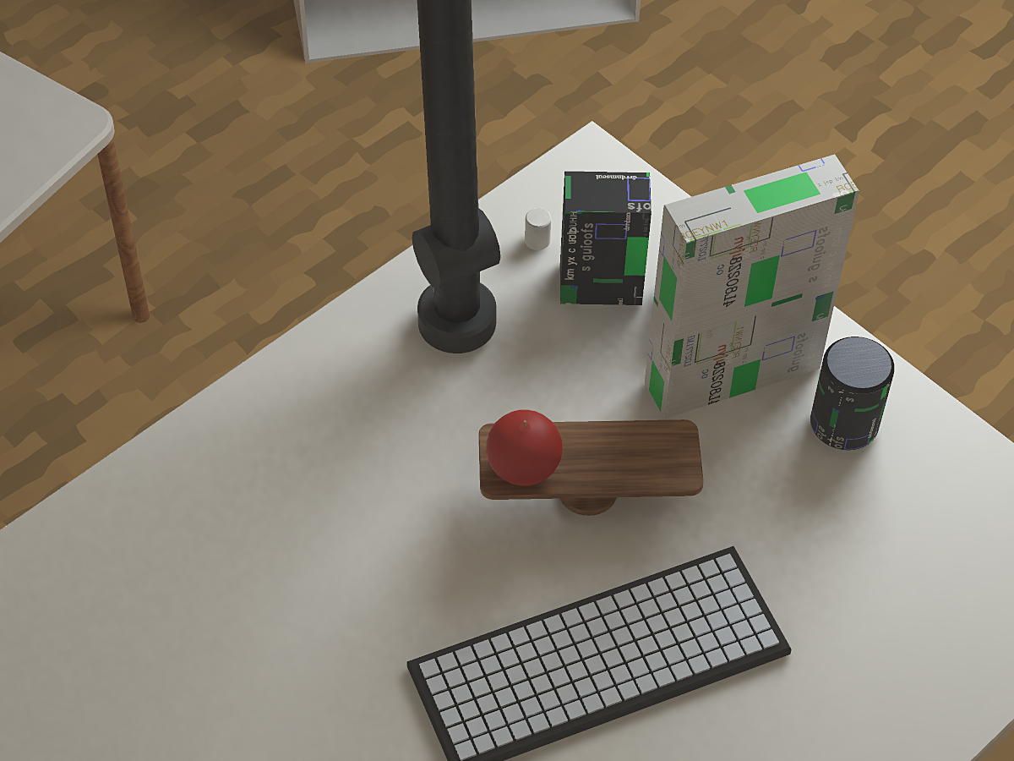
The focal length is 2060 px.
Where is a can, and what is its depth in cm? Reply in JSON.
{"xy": [852, 392], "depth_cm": 210.9}
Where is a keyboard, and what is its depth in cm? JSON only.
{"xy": [596, 659], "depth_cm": 202.1}
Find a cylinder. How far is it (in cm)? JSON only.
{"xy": [537, 229], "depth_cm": 232.5}
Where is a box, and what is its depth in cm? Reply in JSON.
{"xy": [747, 284], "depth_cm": 207.6}
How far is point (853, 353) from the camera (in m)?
2.133
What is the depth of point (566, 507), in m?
2.144
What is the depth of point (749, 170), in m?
3.620
